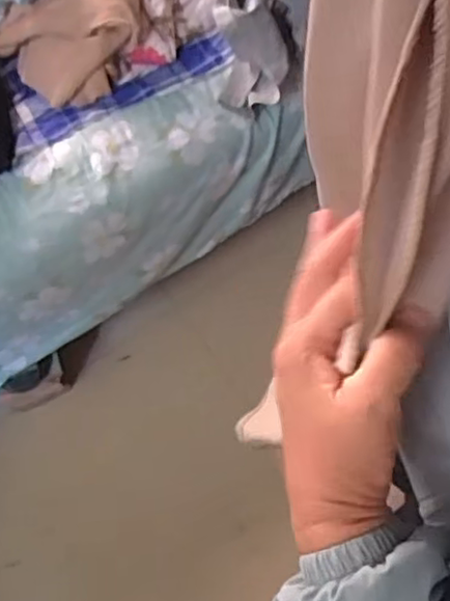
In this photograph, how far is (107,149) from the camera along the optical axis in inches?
41.36

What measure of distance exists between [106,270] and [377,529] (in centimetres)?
87.0

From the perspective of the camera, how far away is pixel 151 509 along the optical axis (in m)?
1.329

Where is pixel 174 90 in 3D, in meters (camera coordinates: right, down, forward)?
(-0.078, -0.330, 1.084)

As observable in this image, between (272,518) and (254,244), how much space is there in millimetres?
545

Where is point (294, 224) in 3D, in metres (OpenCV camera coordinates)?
(0.146, -0.155, 1.400)

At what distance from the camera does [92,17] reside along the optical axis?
3.304 feet

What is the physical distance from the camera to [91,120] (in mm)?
1071

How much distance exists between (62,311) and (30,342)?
75 millimetres

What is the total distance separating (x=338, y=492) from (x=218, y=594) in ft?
3.383

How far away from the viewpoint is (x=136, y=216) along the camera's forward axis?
3.502ft

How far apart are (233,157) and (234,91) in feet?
0.330

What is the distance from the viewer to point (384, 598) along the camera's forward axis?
281 mm

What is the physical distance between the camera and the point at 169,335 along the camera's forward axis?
4.593 ft

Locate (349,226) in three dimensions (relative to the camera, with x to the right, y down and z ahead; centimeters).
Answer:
(6.6, -3.9, 35.6)

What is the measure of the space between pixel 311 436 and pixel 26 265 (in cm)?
78.5

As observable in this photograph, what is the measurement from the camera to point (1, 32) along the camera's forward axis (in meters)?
1.062

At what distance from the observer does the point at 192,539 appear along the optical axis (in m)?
1.286
